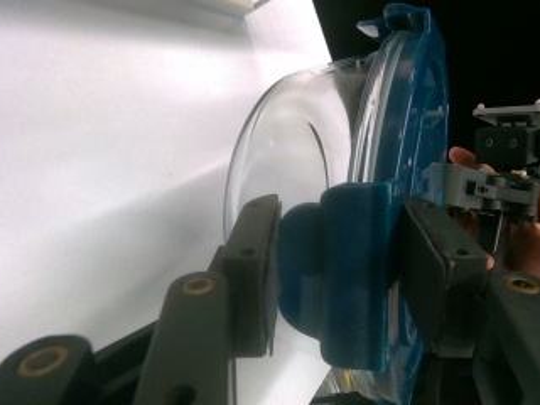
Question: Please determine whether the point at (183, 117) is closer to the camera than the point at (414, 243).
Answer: no

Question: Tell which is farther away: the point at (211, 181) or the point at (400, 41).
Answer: point at (211, 181)

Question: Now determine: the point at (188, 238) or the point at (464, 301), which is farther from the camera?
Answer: point at (188, 238)

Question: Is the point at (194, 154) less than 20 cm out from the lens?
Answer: no

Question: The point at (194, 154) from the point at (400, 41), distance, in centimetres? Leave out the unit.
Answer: 16.3

